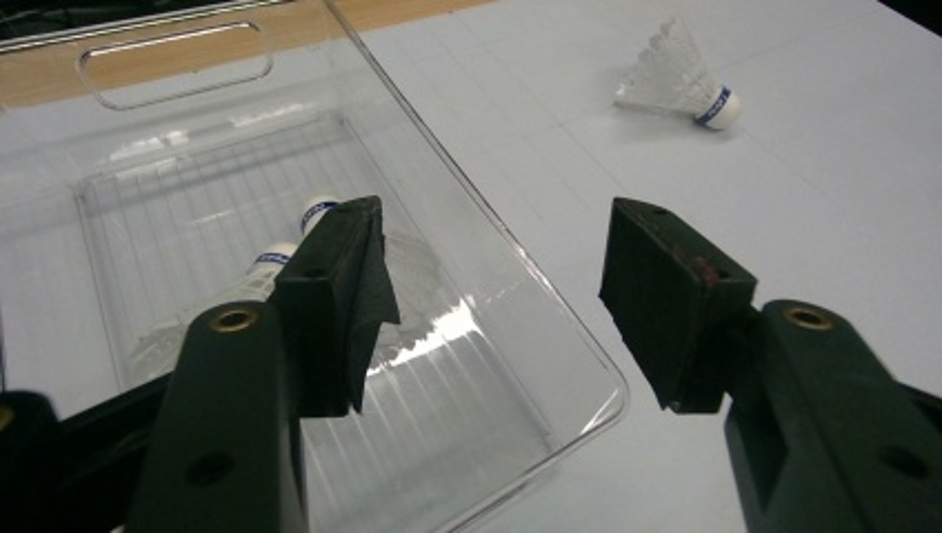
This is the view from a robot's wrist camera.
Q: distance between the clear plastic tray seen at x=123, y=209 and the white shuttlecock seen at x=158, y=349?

12.3 centimeters.

